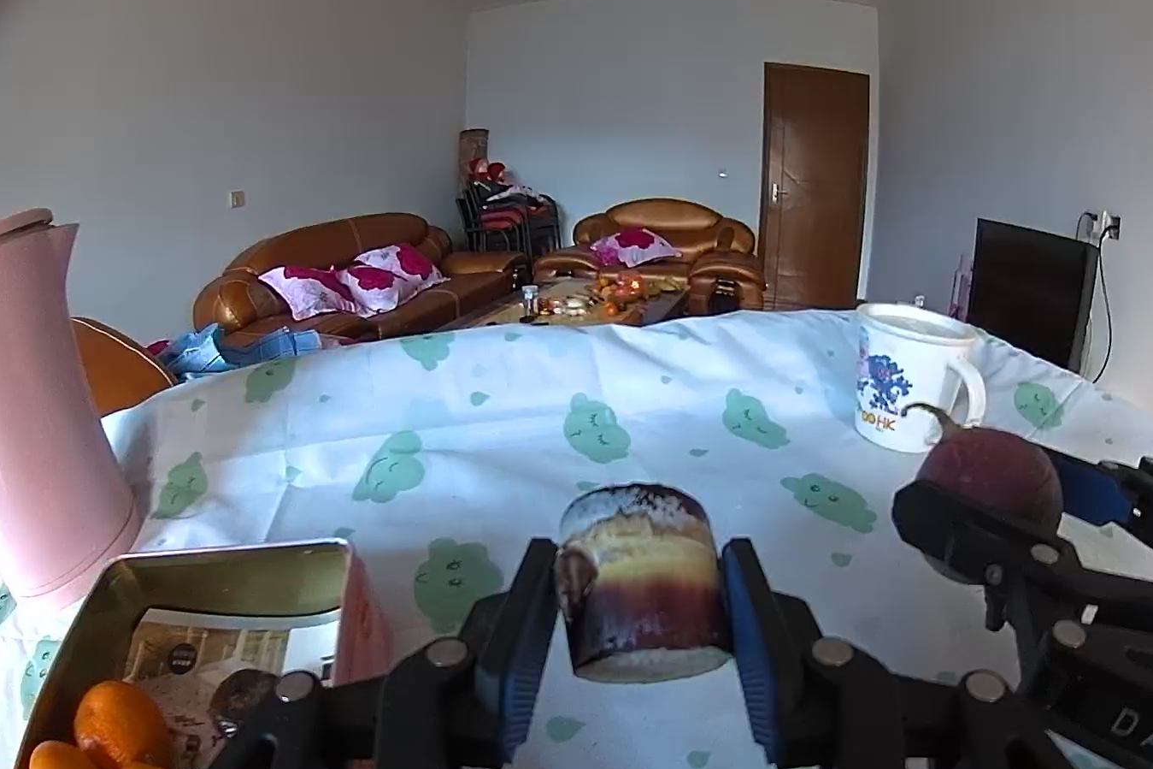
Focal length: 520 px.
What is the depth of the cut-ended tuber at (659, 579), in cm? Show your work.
Actual size ≈ 3.3 cm
Edges: (559, 596), (718, 570)
Apparent size = √((718 - 559)² + (596 - 570)²) = 161 px
Distance = focal length × actual size / apparent size = 520 × 3.3 / 161 = 10.7 cm
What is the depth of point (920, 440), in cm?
35.5
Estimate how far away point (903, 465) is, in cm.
34.3
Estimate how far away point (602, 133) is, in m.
3.82
